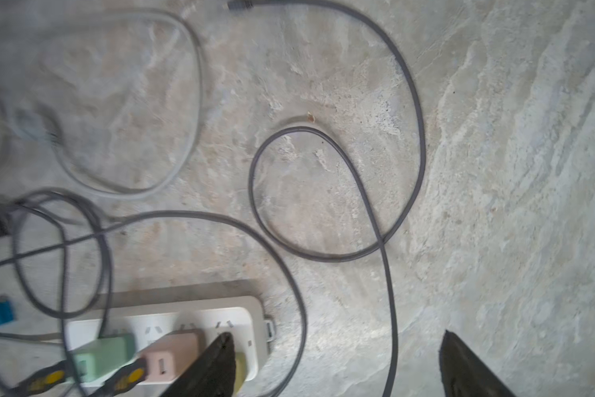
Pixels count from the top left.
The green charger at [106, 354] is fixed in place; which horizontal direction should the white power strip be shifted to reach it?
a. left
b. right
a.
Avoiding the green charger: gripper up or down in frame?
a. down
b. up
b.
